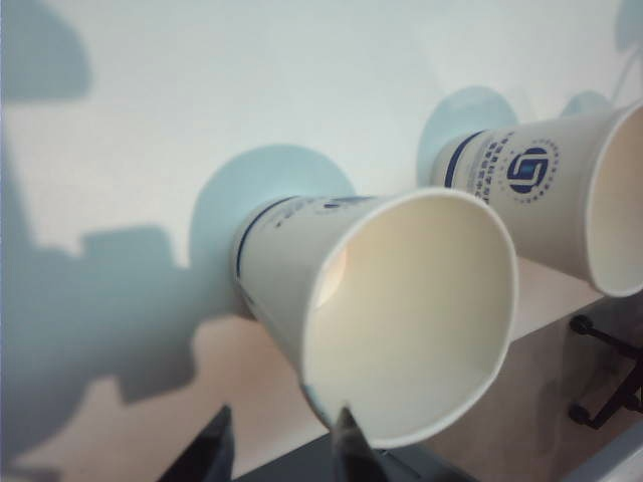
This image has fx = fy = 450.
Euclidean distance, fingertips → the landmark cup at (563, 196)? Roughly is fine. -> Roughly 12 centimeters.
